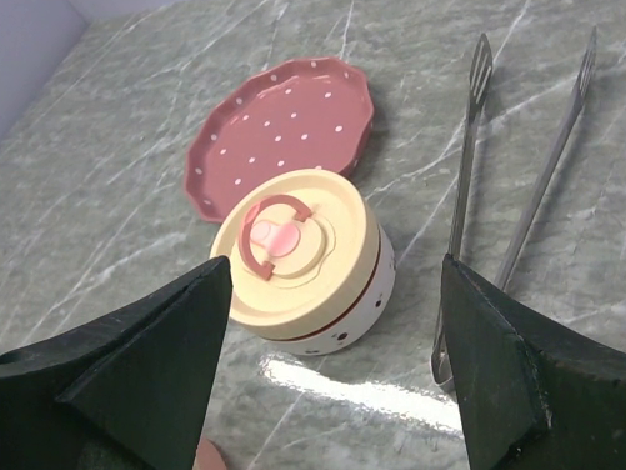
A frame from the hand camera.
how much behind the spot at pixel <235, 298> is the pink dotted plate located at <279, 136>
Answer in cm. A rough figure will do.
14
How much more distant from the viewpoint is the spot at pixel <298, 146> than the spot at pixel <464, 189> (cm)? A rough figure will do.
9
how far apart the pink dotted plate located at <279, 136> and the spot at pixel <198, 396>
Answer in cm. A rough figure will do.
37
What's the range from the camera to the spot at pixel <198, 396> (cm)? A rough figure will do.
12
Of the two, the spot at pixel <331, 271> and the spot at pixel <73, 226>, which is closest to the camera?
spot at pixel <331, 271>
